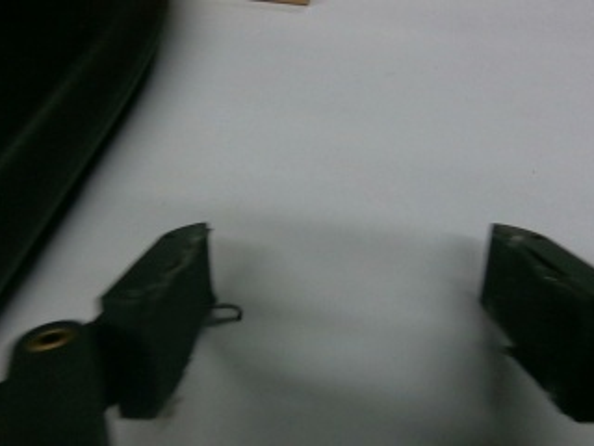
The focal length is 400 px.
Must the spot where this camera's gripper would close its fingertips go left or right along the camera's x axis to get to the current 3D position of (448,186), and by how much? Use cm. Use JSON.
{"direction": "right", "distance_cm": 3.3}

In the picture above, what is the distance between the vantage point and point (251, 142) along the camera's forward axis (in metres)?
0.132

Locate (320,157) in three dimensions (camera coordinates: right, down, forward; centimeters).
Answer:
(0.7, -2.1, 12.8)

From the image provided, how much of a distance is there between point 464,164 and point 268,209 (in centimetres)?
6.3

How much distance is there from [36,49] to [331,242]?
105 mm

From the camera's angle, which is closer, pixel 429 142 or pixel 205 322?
pixel 205 322

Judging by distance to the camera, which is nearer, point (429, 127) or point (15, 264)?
point (15, 264)

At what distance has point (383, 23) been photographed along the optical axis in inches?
6.27

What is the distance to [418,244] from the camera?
113 millimetres

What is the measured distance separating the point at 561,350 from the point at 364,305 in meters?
0.048

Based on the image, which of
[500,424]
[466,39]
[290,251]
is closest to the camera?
[500,424]

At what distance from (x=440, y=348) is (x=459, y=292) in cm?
1.6

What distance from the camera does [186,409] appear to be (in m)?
0.094

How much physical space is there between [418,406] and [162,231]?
0.082 metres

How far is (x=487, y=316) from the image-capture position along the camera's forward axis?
0.102 meters

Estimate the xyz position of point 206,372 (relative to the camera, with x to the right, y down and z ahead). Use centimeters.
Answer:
(-2.2, 3.6, 9.8)

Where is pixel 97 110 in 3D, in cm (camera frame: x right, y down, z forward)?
(-6.0, -3.4, 12.3)

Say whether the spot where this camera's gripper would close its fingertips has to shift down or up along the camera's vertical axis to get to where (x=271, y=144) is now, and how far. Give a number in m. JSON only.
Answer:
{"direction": "up", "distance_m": 0.032}

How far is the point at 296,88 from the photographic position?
0.469ft

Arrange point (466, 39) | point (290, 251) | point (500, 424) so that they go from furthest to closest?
point (466, 39) > point (290, 251) > point (500, 424)

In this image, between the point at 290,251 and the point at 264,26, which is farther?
the point at 264,26

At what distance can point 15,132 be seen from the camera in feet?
0.357

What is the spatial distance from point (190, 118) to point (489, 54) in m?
0.113

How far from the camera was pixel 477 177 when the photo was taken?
0.403 ft

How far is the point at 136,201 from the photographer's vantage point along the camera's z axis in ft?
0.399

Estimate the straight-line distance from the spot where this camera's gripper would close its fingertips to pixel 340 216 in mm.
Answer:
10

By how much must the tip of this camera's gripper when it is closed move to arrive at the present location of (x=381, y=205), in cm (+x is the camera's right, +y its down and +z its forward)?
(1.2, -1.2, 0.7)
